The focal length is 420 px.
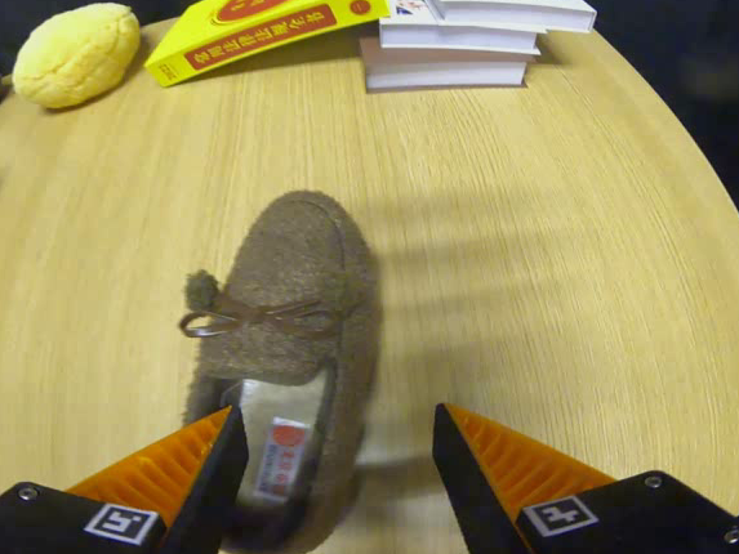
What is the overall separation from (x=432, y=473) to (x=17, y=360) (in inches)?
12.90

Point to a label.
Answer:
[283, 454]

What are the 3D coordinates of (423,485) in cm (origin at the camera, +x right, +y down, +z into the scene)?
(3.3, 13.6, 21.3)

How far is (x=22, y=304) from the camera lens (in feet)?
0.906

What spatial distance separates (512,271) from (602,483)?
192 millimetres

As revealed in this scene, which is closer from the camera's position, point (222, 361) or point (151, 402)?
point (222, 361)

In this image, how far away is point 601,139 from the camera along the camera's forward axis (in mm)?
305

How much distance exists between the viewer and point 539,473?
9.8 centimetres

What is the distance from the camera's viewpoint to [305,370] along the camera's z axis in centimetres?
16.8

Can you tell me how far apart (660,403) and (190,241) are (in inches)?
14.03

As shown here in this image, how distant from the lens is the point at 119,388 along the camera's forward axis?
0.247 m

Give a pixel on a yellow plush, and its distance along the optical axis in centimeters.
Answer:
(78,54), 31.5 centimeters

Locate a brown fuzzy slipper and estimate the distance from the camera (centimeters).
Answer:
(289, 331), 17.8 centimeters

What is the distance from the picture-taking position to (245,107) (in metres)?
0.352

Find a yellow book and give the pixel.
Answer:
(268, 16)

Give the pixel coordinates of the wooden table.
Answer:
(530,254)

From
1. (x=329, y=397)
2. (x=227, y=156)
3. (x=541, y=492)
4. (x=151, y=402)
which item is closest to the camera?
(x=541, y=492)

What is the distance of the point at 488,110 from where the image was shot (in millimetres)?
326

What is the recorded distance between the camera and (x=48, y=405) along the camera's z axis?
238 millimetres

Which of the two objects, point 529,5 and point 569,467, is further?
point 529,5

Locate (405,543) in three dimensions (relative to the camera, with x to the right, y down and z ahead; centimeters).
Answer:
(2.4, 17.7, 19.8)

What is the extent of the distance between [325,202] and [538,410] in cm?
18.6
